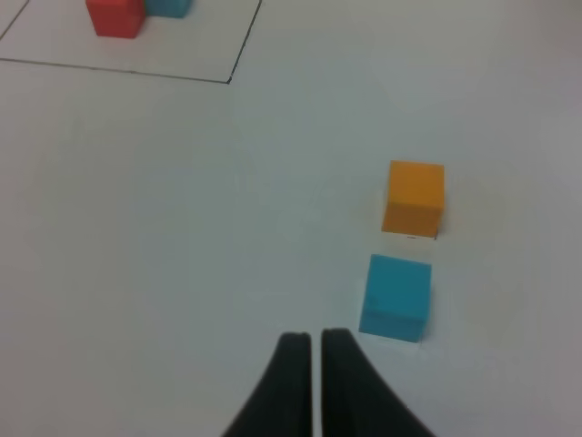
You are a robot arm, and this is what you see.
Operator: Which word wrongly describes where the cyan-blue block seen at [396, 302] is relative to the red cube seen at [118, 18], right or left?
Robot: left
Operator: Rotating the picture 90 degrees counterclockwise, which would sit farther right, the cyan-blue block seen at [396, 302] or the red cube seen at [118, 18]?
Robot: the cyan-blue block
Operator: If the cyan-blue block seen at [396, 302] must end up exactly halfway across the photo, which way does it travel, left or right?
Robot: left
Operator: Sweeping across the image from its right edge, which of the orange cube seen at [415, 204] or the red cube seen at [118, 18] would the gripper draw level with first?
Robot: the orange cube
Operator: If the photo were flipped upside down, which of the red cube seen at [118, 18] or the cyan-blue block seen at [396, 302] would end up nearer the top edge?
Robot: the cyan-blue block
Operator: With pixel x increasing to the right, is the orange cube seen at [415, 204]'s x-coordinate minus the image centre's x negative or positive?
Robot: positive
